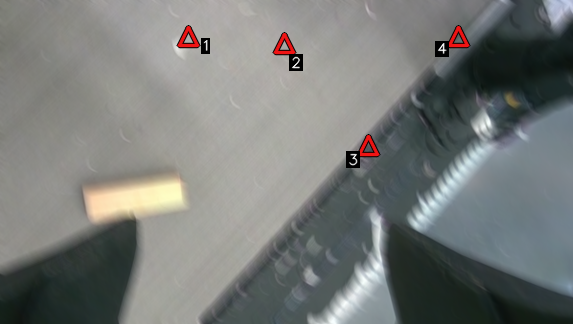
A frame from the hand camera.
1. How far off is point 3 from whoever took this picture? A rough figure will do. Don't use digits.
Forty-three centimetres
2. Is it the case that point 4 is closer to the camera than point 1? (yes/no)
No
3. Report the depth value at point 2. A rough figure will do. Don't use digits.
Thirty-seven centimetres
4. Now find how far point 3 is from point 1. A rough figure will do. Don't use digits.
Twenty-one centimetres
